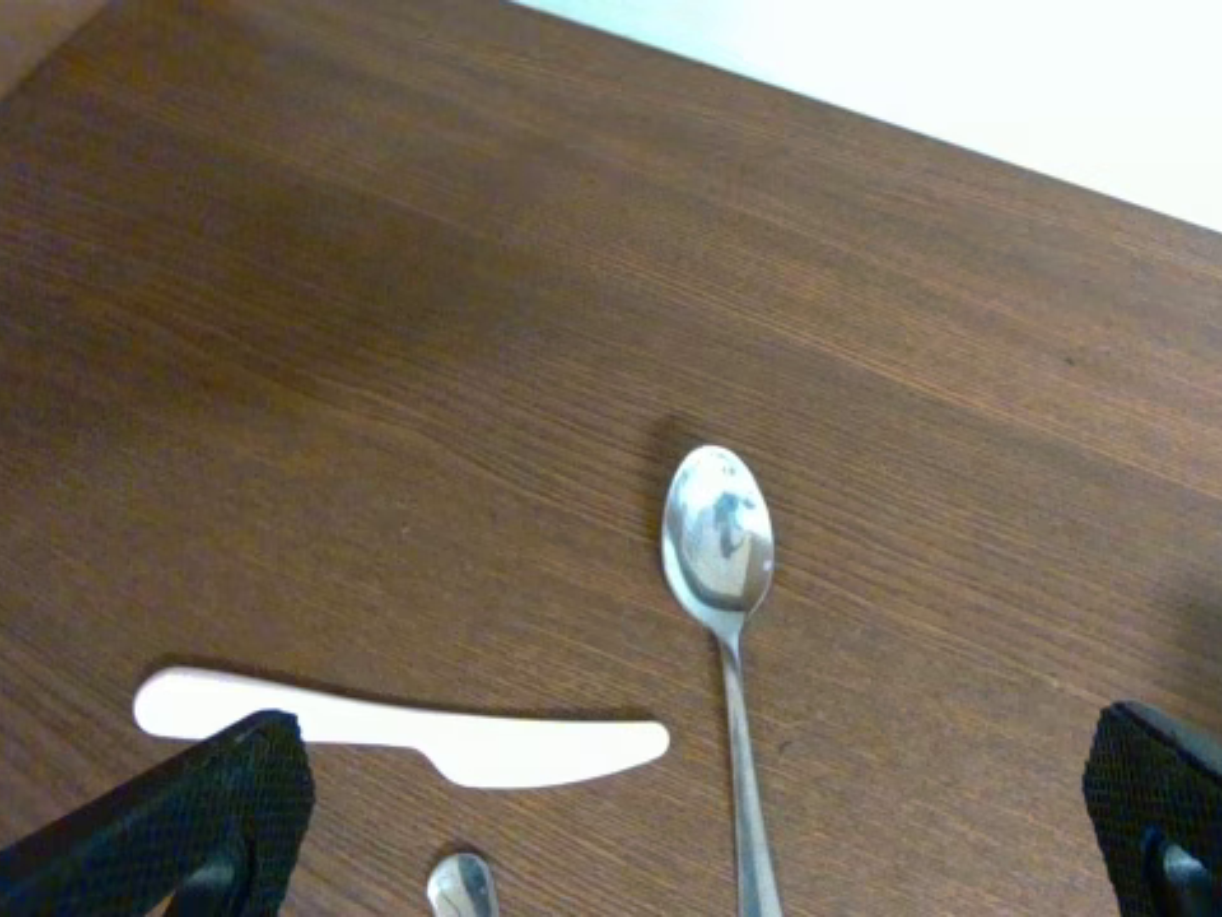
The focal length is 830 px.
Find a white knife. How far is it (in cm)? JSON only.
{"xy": [495, 752], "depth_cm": 27.6}
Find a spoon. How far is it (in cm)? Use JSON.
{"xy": [716, 513], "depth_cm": 29.6}
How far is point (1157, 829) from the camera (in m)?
0.08
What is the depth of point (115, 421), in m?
0.32
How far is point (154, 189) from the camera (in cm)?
37.6
